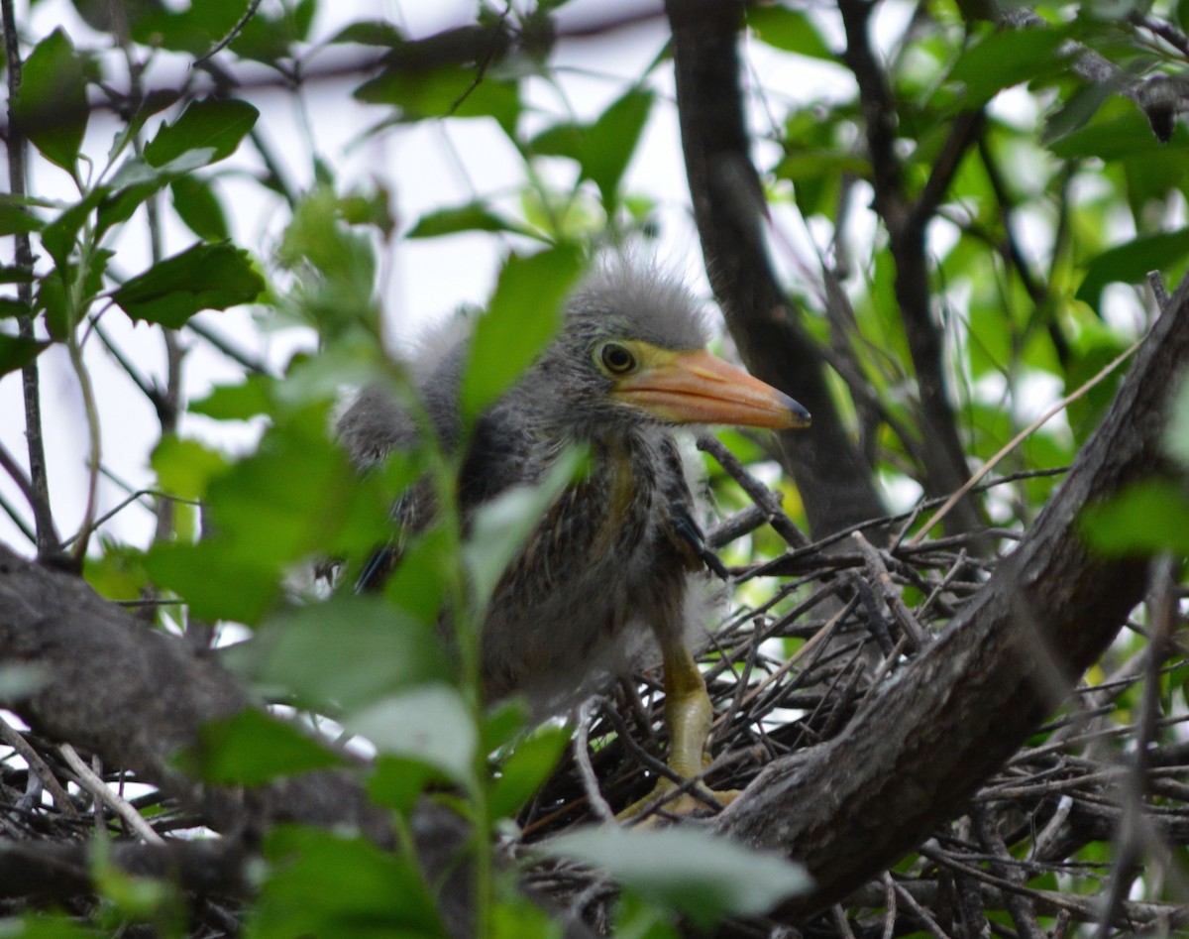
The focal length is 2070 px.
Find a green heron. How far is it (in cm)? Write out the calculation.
Pixel: (600, 513)
Edge pixels: (591, 280), (638, 803)
Apparent size = sqrt((638 - 591)**2 + (803 - 280)**2) = 525 px
Real size ~ 19.6 cm
Distance = focal length * real size / apparent size = 2070 * 19.6 / 525 = 77.3 cm
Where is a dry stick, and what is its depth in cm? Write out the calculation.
Pixel: (1023, 438)
Edge pixels: (906, 542), (1146, 333)
Apparent size = sqrt((1146 - 906)**2 + (542 - 333)**2) = 318 px
Real size ~ 10.1 cm
Distance = focal length * real size / apparent size = 2070 * 10.1 / 318 = 65.7 cm
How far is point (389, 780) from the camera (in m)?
0.41
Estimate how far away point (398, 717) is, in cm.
38.7
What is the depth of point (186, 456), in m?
0.44
